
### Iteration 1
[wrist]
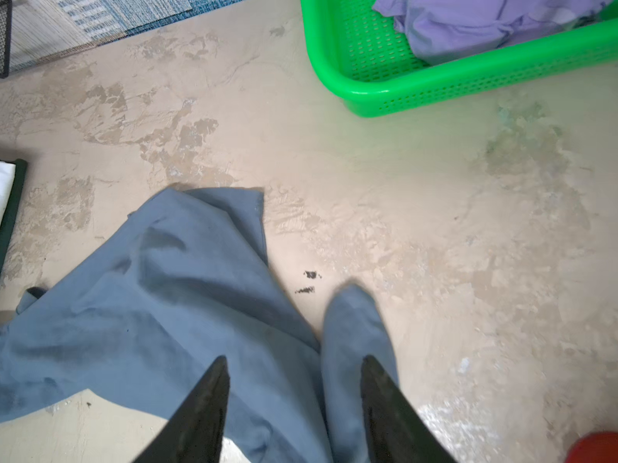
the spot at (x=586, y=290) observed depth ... 27 cm
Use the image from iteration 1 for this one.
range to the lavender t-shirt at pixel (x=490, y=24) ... 27 cm
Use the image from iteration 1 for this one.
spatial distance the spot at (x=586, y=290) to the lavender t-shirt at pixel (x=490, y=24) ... 26 cm

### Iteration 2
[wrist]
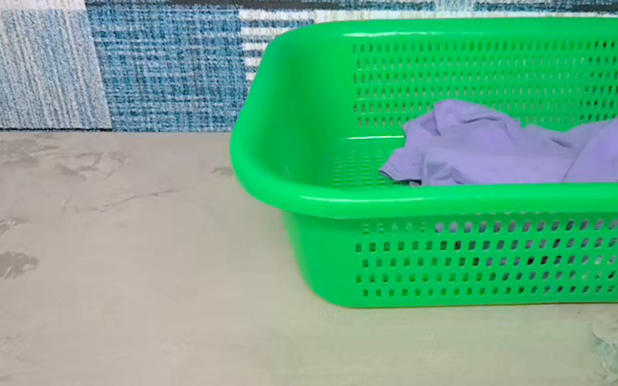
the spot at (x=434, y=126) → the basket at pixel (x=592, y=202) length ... 23 cm
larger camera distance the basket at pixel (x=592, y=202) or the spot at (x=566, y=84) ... the spot at (x=566, y=84)
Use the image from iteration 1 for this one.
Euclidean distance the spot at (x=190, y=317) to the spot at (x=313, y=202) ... 18 cm
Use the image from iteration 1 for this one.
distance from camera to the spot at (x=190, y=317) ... 27 cm
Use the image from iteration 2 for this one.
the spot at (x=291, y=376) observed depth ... 27 cm
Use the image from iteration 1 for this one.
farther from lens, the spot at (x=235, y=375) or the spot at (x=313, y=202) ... the spot at (x=313, y=202)
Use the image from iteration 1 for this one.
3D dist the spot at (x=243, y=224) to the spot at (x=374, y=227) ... 16 cm
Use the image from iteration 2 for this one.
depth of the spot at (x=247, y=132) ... 28 cm
